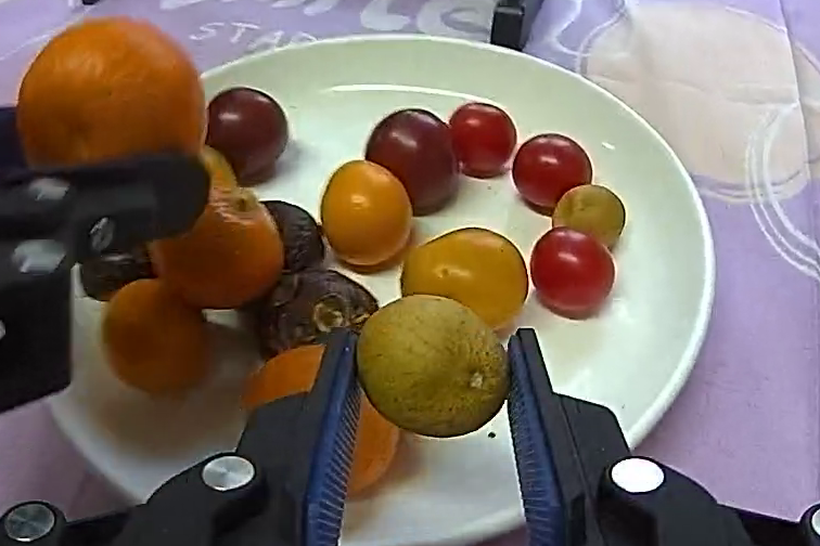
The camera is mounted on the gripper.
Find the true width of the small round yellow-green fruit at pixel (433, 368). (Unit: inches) 1.0 inches
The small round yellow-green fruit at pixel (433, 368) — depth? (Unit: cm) 10.8 centimetres
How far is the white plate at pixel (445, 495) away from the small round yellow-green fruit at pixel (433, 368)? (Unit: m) 0.092 metres
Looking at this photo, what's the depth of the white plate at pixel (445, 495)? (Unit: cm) 17.8 centimetres
